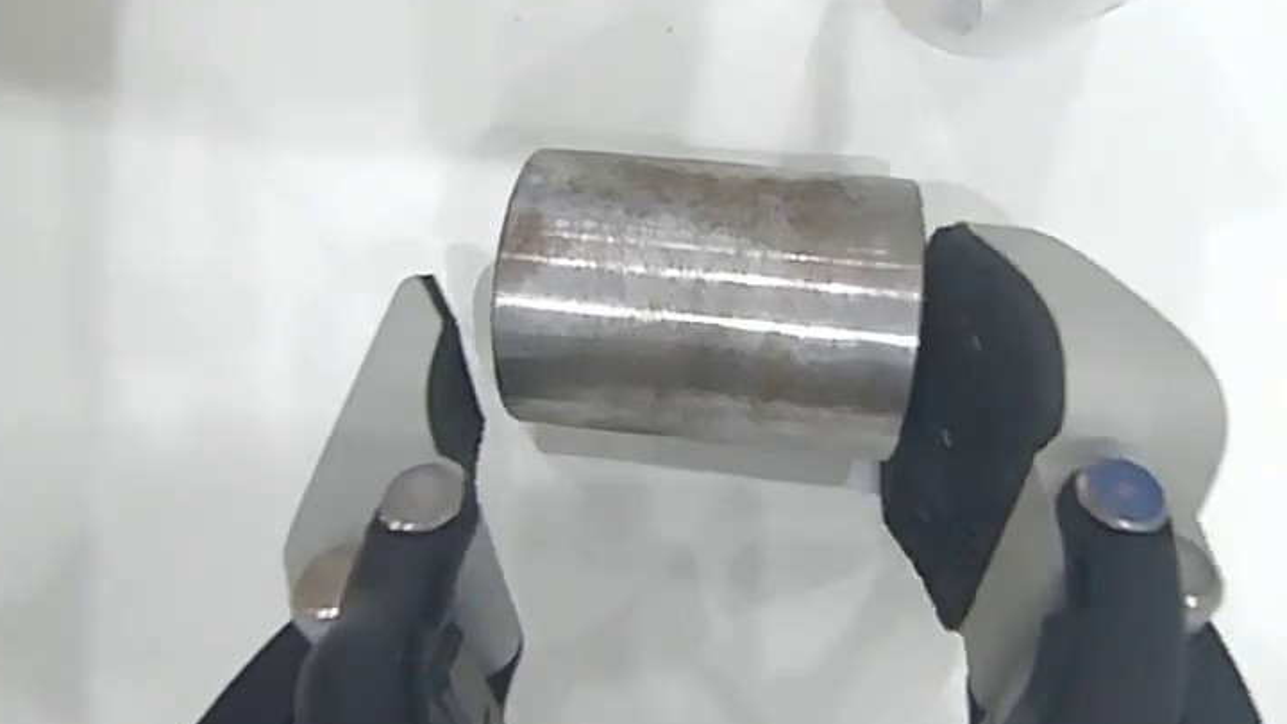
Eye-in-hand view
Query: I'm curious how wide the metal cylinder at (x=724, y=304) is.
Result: Looks like 3.6 cm.
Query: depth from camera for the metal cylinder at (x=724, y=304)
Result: Roughly 10.6 cm from the viewpoint.
